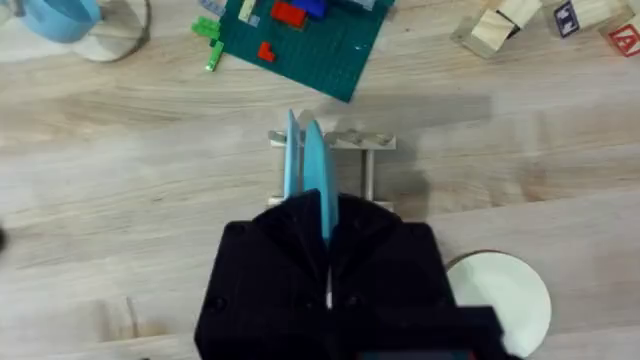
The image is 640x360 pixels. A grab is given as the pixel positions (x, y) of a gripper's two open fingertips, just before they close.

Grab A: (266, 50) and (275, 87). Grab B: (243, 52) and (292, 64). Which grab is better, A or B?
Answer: B

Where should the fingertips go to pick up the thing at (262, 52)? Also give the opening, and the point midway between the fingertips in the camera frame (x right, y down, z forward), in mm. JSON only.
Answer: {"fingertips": [[262, 35], [271, 73]], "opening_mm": 41, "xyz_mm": [-60, -127, 384]}

